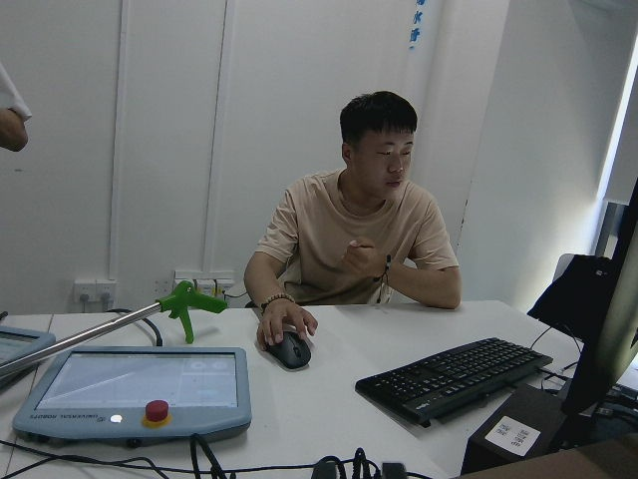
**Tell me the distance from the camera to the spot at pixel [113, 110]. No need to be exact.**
197 cm.

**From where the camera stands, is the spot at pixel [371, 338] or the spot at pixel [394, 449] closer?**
The spot at pixel [394, 449].

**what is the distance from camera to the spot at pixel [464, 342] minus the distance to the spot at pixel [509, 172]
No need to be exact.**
-103 cm.

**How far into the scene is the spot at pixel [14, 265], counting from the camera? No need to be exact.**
196 cm.

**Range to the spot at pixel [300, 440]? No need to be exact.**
65 cm.

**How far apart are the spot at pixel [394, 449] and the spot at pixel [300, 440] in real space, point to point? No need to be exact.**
14 cm.

